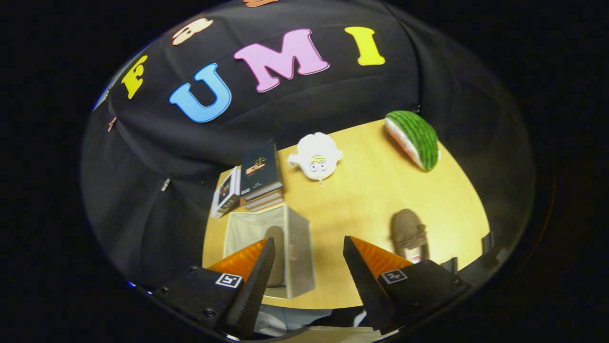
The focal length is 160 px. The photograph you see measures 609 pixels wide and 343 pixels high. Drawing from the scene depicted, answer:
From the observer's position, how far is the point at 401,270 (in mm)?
64

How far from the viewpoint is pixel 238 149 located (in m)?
0.813

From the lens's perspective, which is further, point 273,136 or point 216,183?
point 216,183

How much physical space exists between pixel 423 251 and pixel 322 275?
0.285 m

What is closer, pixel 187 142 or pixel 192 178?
pixel 187 142

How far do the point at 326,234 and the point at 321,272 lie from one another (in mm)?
141

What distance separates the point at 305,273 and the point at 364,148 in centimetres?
55.8

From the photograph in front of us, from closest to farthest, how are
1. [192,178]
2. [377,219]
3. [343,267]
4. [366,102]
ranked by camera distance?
[343,267] → [377,219] → [366,102] → [192,178]

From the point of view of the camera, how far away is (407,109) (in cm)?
78.1

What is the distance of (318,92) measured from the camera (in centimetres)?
64.7

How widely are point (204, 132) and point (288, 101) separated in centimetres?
48.2

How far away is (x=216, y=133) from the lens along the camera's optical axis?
0.701m

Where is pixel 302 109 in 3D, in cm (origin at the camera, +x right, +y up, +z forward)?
(-3.0, 38.9, 70.9)

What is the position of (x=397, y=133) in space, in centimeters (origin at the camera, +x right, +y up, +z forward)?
(31.1, 17.5, 46.1)

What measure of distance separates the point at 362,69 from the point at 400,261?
2.805ft

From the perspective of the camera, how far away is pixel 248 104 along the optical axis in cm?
62.8

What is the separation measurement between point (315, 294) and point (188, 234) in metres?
0.886

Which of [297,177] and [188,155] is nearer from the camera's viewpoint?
[297,177]

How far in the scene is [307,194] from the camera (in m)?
0.568

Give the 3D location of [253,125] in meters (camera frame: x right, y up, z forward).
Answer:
(-0.283, 0.307, 0.721)

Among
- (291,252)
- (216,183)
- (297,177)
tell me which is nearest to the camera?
(291,252)

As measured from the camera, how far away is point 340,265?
0.371 meters

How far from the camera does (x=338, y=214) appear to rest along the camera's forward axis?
1.570ft
